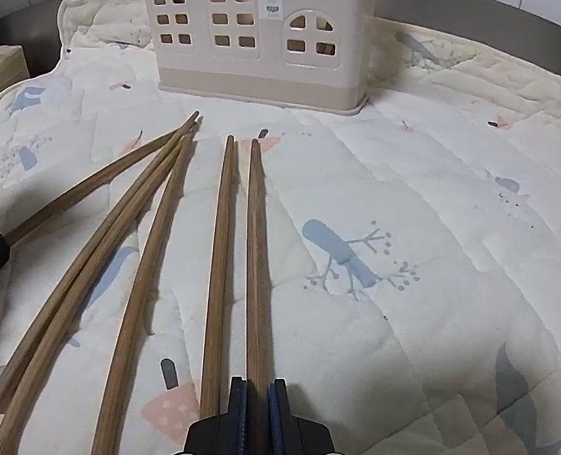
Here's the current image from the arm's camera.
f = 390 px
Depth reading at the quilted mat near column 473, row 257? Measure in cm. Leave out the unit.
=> 17.9
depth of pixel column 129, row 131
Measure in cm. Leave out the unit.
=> 28.0
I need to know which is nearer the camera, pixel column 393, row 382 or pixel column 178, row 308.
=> pixel column 393, row 382
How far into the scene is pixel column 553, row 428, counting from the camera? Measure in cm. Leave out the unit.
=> 10.8
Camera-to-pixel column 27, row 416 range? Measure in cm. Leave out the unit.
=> 10.9
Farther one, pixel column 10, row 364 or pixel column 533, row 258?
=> pixel column 533, row 258
